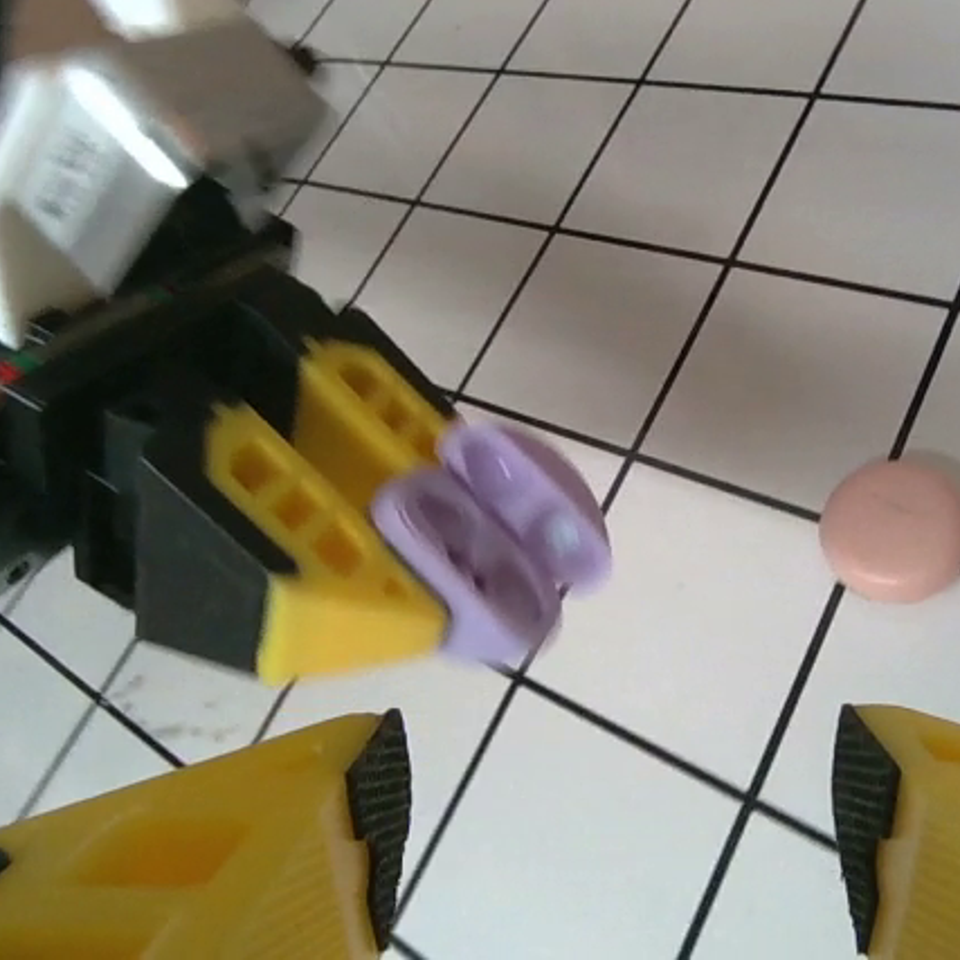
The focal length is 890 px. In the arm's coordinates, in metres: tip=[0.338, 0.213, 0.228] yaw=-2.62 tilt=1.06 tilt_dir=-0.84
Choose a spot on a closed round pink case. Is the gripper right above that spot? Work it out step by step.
Closed round pink case: at (898, 529)
Where the gripper would land: (872, 899)
Gap right in the image ~ 0.029 m
Gap up in the image ~ 0.108 m
Image right, in the arm's axes = (cos(yaw), sin(yaw)) = (cos(-2.62), sin(-2.62)) = (-0.867, -0.498)
Image up, in the arm's axes = (-sin(yaw), cos(yaw)) = (0.498, -0.867)
Move = gap right * image right + gap up * image up = 0.029 * (-0.867, -0.498) + 0.108 * (0.498, -0.867) = (0.029, -0.108) m
Target = tip + move = (0.338, 0.213) + (0.029, -0.108) = (0.367, 0.105) m
Distance to move = sqrt(0.029**2 + (-0.108)**2) = 0.112 m
Lined up (within 0.02 m)? 0.112 >= 0.02, so no
